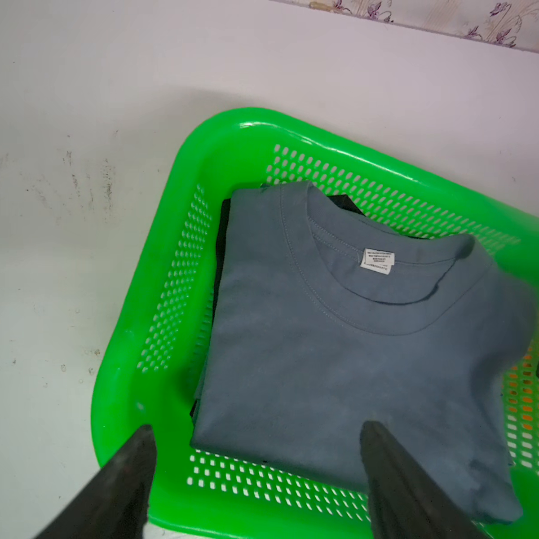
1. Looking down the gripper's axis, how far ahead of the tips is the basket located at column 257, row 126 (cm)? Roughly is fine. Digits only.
18
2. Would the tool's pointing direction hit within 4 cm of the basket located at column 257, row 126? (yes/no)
no
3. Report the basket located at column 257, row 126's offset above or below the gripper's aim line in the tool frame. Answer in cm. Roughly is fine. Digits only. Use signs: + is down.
-7
